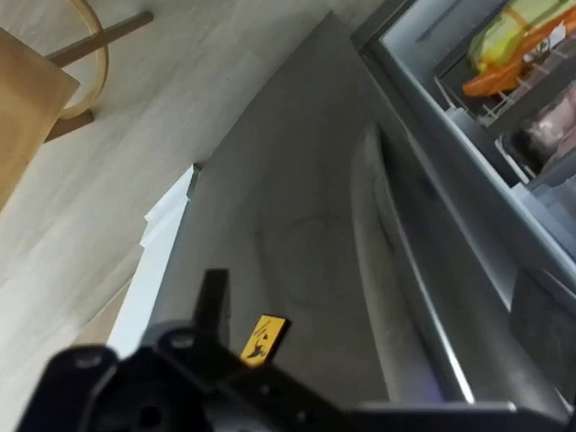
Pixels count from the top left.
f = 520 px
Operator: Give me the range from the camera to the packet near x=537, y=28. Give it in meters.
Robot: It's roughly 0.893 meters from the lens.
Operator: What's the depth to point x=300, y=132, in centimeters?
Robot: Looks like 83.6 centimeters.
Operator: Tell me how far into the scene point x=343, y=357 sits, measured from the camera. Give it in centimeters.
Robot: Its depth is about 37.2 centimeters.
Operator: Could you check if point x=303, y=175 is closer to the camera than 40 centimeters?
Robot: No
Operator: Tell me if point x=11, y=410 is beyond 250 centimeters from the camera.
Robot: No
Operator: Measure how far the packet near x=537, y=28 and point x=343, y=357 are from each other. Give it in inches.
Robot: Roughly 30.0 inches.
